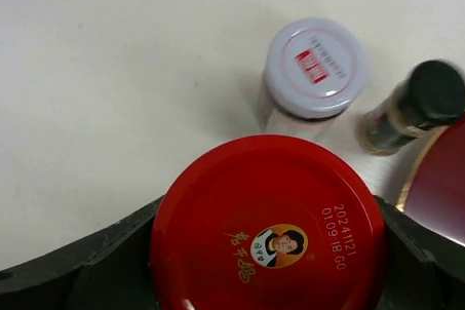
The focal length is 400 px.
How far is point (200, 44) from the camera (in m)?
0.33
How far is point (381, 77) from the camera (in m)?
0.35
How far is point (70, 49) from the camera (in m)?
0.32
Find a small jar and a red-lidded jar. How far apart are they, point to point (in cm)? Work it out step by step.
Small jar: at (315, 74), depth ≈ 23.8 cm
Red-lidded jar: at (267, 246), depth ≈ 11.1 cm
Offset in the image plane ≈ 7.8 cm
Depth offset = 23.8 - 11.1 = 12.7 cm
Distance = sqrt(offset in the image plane^2 + depth offset^2) = sqrt(7.8^2 + 12.7^2) = 14.9 cm
